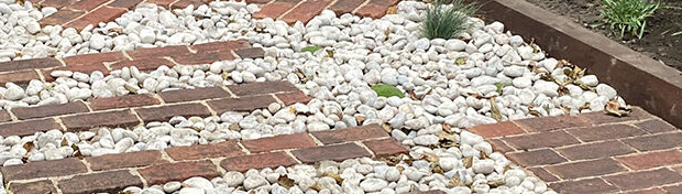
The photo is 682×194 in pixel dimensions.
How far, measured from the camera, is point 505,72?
5.58 metres

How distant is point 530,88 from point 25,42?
2118mm

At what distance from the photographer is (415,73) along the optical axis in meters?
5.54

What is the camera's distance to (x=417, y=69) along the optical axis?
5609 millimetres

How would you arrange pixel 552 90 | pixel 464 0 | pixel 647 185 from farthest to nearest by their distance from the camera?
pixel 464 0 → pixel 552 90 → pixel 647 185

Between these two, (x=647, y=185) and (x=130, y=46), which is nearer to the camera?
(x=647, y=185)

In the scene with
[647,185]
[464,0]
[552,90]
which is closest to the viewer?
[647,185]

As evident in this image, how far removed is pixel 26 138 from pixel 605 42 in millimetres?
2341

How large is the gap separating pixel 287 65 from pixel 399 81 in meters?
0.49

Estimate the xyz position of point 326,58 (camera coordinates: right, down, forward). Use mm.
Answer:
(-63, -158, 5721)

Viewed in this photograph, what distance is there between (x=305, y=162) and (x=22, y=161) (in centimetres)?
93

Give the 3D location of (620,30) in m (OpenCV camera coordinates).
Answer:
(1.13, -0.27, 5.67)

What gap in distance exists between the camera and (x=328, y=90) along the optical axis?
17.4 feet

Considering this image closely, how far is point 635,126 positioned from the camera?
5068mm

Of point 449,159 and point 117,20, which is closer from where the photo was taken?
point 449,159

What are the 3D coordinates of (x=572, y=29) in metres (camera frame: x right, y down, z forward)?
(0.95, -0.28, 5.75)

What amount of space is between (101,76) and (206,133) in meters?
0.76

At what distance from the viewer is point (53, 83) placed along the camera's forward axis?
5.29m

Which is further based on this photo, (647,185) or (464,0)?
(464,0)

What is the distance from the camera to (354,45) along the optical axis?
19.4 feet

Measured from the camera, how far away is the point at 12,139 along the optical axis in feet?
15.2

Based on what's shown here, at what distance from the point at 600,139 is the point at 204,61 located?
5.42 feet

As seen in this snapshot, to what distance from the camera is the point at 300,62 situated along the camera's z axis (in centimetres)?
566
